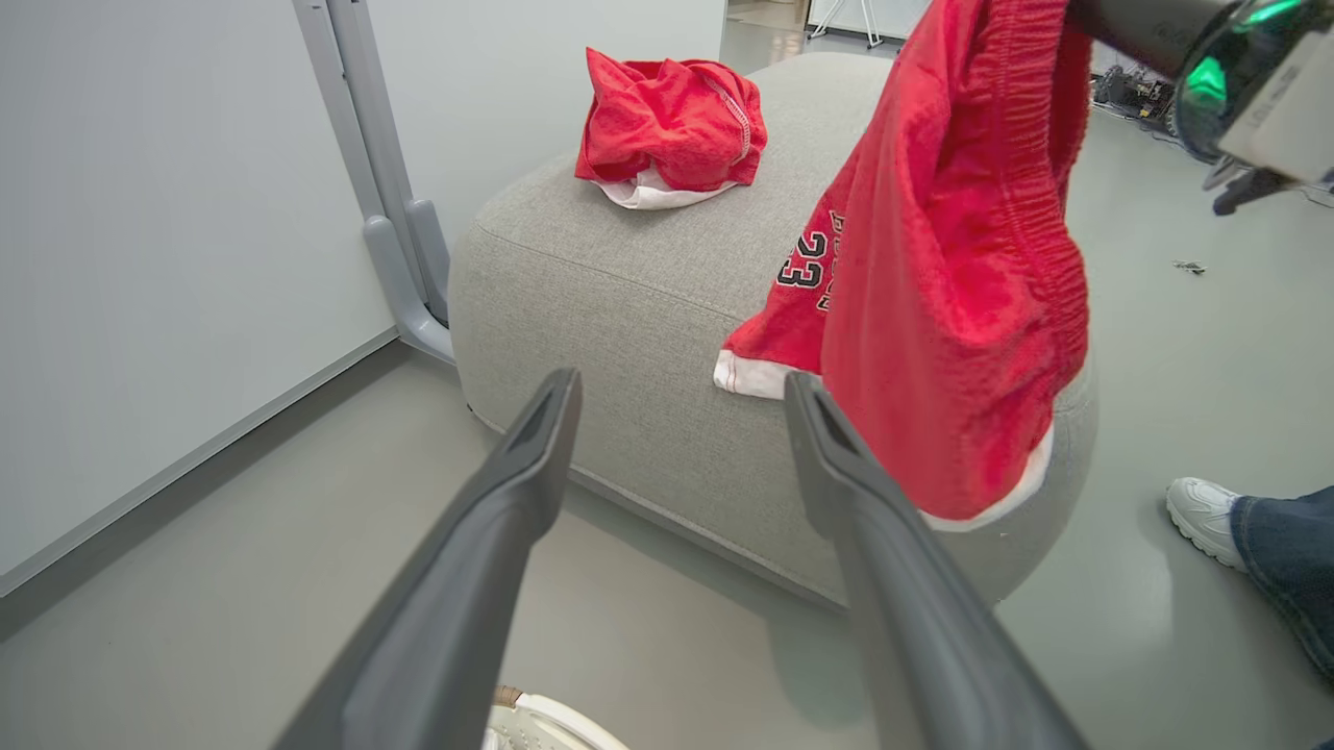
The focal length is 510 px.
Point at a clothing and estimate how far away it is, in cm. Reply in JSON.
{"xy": [673, 128], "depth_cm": 40.2}
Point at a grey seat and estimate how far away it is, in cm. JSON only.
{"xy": [599, 288], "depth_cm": 39.7}
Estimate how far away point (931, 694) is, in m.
0.052
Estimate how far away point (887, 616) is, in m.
0.061
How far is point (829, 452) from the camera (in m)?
0.082
